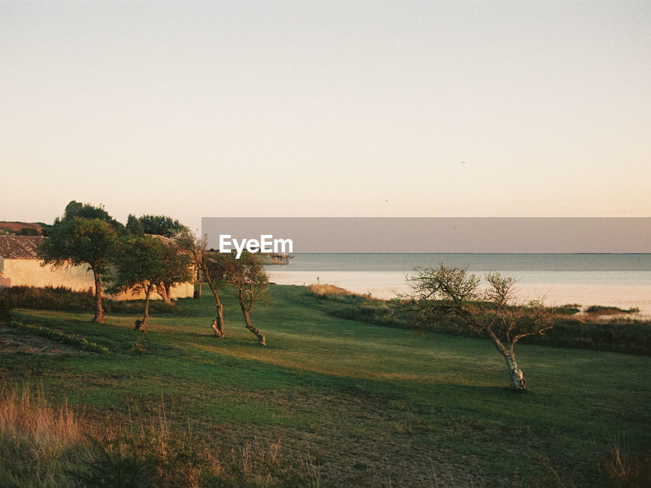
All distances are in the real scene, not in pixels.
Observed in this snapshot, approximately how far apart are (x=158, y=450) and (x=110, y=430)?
2.46 m

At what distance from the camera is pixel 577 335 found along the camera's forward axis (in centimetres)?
3601

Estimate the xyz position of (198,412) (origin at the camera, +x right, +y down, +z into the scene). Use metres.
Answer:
(-3.52, 4.68, 13.49)

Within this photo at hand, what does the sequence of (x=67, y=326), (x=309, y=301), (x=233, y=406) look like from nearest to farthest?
1. (x=233, y=406)
2. (x=67, y=326)
3. (x=309, y=301)

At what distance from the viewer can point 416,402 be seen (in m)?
17.4

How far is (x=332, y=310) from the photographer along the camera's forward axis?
52.4 meters

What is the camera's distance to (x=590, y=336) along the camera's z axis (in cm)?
3559

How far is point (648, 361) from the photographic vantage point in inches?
1149

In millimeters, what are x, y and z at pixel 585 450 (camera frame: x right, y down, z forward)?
(6785, 5401, 13032)

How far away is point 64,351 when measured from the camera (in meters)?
20.0

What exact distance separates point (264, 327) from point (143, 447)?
32513 mm

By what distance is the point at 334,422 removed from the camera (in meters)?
14.1

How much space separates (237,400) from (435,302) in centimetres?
995

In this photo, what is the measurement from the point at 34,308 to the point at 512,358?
1259 inches

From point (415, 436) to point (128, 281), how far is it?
72.9 ft

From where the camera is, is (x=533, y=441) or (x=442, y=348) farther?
(x=442, y=348)

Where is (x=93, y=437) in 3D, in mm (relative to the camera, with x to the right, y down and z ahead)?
(-3733, 3121, 7775)

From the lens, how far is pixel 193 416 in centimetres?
1303

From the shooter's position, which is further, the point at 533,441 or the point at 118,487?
the point at 533,441

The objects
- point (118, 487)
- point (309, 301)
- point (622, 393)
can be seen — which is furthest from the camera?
point (309, 301)

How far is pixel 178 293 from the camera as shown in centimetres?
5368

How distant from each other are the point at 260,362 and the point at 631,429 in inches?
573

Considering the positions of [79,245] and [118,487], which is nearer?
[118,487]
